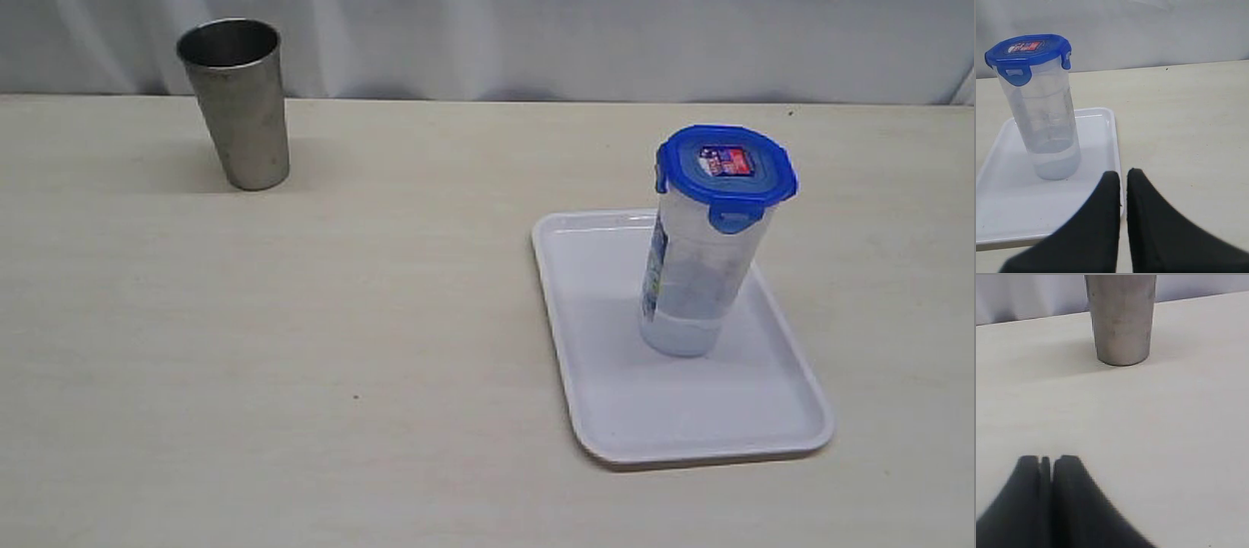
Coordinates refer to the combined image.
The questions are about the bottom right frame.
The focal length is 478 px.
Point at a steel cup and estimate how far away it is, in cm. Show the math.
Location: (1119, 290)
Edge pixels: (1086, 287), (1154, 295)
Span in the image = √((1154 − 1086)² + (295 − 287)²) = 68 px
Physical span ≈ 7.3 cm
Depth = focal length × physical span / span in the image = 478 × 7.3 / 68 = 51.3 cm
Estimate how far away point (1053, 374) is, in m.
0.548
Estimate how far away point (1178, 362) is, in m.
0.540
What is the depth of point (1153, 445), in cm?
42.2
